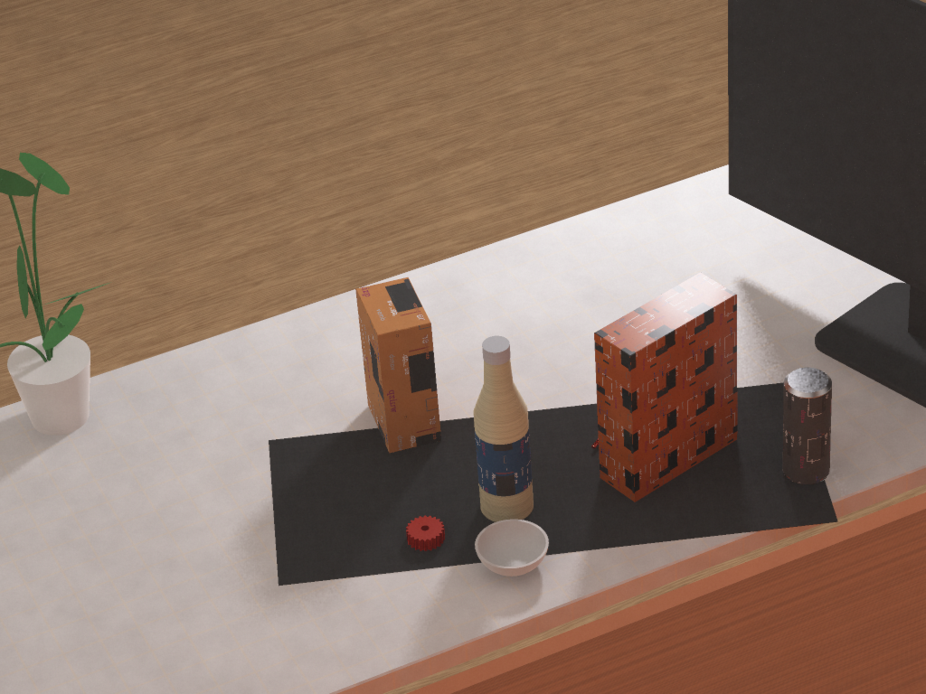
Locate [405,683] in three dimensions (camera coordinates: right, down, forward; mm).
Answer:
(-61, 359, 2887)

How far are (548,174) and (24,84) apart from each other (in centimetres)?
113.0

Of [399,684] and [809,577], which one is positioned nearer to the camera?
[809,577]

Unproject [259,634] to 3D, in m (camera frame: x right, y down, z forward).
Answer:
(-0.219, 0.311, 2.924)

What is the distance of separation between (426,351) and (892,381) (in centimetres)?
55.8

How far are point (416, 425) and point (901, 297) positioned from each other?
63.2 centimetres

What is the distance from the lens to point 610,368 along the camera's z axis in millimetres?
2970

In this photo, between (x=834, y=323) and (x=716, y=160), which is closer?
(x=834, y=323)

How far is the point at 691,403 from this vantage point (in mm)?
3040

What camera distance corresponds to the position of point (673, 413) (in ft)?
9.93

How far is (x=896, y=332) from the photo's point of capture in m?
3.26

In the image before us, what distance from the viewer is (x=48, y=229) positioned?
5058 mm

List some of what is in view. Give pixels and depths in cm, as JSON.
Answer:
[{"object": "box", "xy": [666, 386], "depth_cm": 299.6}, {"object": "can", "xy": [807, 426], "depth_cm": 300.3}]

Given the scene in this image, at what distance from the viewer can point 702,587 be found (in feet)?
8.34

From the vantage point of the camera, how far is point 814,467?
3041 millimetres

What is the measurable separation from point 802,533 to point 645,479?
1.26 m

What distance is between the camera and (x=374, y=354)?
10.145 ft
